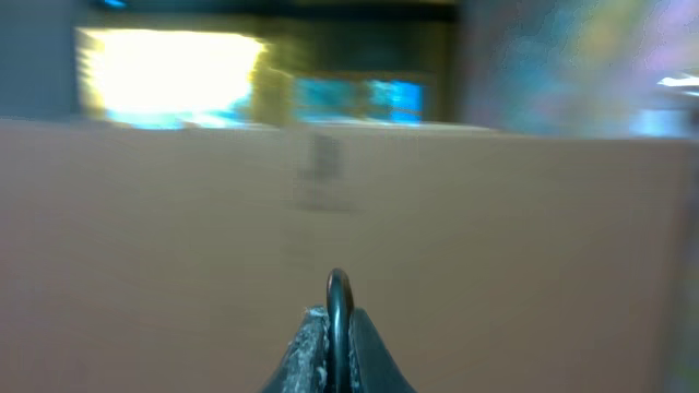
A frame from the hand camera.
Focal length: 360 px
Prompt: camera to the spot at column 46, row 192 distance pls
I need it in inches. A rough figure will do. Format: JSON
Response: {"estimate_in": 15}

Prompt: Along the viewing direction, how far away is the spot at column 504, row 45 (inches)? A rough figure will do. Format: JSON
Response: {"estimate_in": 65}

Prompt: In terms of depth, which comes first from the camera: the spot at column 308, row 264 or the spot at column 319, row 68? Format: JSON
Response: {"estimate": "spot at column 308, row 264"}

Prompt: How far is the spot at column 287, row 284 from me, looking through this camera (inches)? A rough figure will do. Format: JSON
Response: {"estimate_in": 16}

